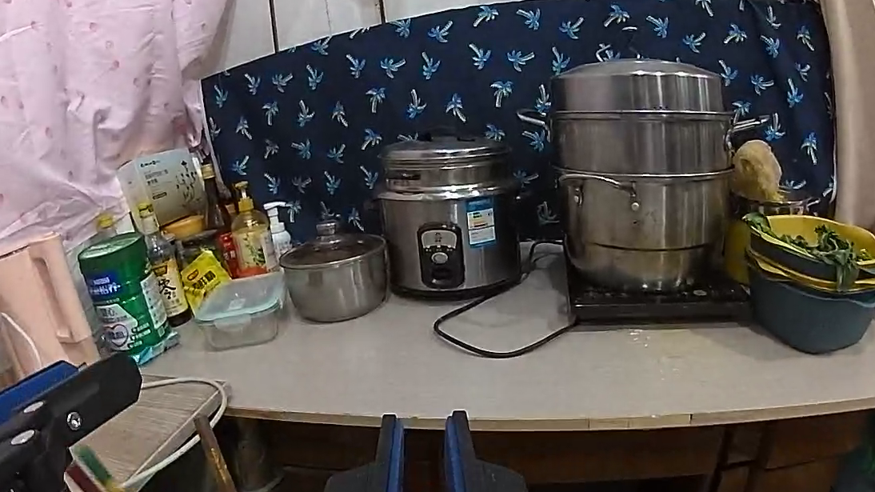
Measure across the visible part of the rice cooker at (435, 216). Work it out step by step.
Real size ≈ 22.1 cm
Edge pixels: (382, 217), (514, 215)
Apparent size = √((514 − 382)² + (217 − 215)²) = 132 px
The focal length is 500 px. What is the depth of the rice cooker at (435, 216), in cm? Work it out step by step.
Depth = focal length × real size / apparent size = 500 × 22.1 / 132 = 83.7 cm
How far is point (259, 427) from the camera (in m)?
0.78
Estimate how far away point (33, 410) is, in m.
0.10
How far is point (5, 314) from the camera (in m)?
0.47
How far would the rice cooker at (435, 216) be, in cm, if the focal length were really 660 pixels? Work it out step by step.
Depth = focal length × real size / apparent size = 660 × 22.1 / 132 = 110.5 cm
